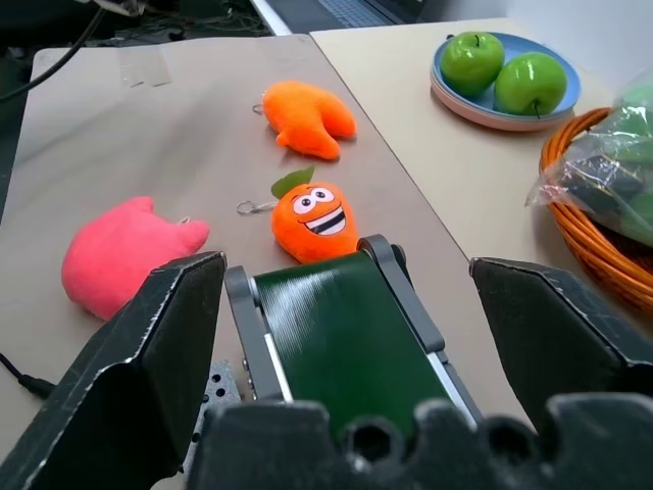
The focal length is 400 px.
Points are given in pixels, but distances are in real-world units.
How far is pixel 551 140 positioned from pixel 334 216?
9.24 inches

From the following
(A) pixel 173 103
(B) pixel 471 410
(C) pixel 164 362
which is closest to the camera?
(C) pixel 164 362

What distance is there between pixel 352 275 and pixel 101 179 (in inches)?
10.69

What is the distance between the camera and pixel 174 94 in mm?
479

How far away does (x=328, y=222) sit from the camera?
1.043ft

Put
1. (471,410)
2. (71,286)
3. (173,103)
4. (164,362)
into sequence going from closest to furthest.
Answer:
1. (164,362)
2. (471,410)
3. (71,286)
4. (173,103)

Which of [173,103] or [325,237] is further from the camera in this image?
[173,103]

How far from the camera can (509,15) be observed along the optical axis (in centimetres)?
72.3

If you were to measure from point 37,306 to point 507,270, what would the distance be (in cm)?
32.3

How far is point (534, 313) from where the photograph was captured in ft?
0.250

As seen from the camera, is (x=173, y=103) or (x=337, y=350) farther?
(x=173, y=103)

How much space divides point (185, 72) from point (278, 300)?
1.276ft

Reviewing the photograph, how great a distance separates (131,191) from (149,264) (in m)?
0.133

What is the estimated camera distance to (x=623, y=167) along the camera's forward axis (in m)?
0.305

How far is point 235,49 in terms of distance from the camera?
0.560 m

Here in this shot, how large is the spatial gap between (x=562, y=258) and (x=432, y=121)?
225mm

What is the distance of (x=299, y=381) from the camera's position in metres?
0.222

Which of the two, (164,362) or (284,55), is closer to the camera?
(164,362)

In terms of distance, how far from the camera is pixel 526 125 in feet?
1.511

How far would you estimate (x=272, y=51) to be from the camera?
0.568 metres

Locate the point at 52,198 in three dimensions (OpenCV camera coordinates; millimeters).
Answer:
(-245, -41, 361)

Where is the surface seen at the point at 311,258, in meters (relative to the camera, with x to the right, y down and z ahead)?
(-0.008, 0.012, 0.321)

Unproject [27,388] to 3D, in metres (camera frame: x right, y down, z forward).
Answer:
(-0.188, 0.092, 0.253)
